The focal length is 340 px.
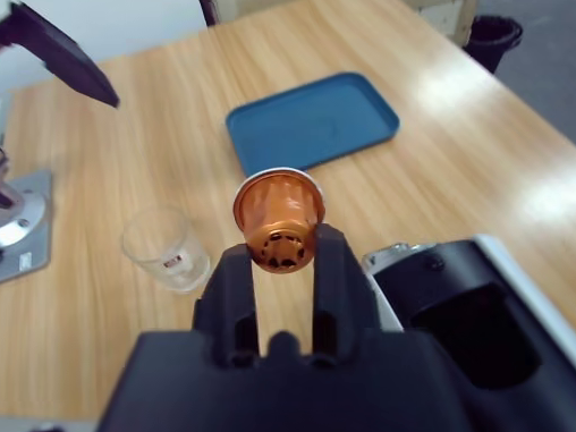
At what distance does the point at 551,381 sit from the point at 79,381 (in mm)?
406

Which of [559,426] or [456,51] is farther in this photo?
[456,51]

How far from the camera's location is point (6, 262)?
0.433m

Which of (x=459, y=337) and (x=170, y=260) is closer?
(x=459, y=337)

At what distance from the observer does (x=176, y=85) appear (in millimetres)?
633

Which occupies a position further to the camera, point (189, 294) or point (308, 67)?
point (308, 67)

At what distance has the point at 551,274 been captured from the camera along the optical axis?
35.3cm

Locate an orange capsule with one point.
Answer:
(281, 221)

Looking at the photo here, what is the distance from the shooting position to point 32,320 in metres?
0.387

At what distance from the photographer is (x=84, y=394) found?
0.329 m

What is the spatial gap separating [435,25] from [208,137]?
103.1 centimetres

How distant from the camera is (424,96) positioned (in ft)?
1.754

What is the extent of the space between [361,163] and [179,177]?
0.260m

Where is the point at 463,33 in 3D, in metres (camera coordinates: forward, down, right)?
(1.268, -0.639, 0.616)

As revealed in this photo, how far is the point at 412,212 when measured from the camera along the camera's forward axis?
0.418m

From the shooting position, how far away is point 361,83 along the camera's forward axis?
1.851ft

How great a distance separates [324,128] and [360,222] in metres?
0.175

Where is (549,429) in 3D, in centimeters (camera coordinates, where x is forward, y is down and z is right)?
(10.0, 6.7, 8.3)
